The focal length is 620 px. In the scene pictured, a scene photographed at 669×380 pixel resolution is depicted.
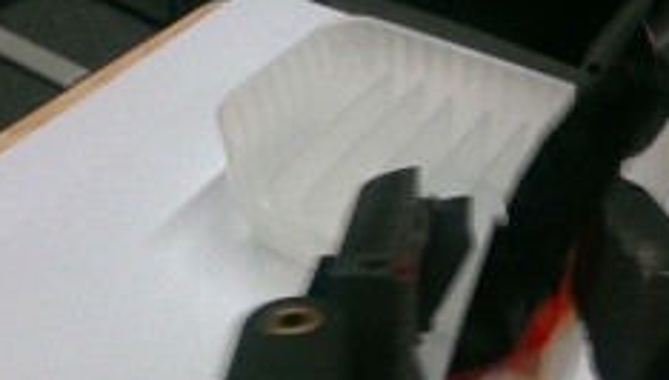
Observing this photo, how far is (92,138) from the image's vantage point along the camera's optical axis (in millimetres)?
487

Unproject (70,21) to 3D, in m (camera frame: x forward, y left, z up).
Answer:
(1.898, 0.728, 0.473)

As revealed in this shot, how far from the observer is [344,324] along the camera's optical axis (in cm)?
7.4

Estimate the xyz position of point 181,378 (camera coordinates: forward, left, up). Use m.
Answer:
(0.341, 0.078, -0.099)

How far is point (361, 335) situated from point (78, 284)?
1.145ft

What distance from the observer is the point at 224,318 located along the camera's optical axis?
364 mm

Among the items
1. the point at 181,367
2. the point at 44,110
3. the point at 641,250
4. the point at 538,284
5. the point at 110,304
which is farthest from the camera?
the point at 44,110

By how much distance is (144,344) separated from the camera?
35.8 centimetres

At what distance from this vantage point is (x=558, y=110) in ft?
1.20

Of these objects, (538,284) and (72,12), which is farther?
(72,12)

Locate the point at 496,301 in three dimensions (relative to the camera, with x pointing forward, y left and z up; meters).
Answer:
(0.107, -0.029, -0.020)

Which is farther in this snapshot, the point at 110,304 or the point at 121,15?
the point at 121,15

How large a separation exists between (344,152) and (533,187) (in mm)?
293

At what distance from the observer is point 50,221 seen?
430mm

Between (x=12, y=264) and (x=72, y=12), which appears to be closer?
(x=12, y=264)

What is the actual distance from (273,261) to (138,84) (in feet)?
0.74

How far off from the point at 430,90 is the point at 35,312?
0.27 meters

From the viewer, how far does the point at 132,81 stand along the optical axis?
1.752 feet

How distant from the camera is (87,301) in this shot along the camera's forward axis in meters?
0.38

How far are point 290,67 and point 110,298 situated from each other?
172 millimetres

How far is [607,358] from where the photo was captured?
0.08 m

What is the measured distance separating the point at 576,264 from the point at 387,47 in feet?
1.09

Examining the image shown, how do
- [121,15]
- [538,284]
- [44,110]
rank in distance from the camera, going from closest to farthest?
[538,284] → [44,110] → [121,15]
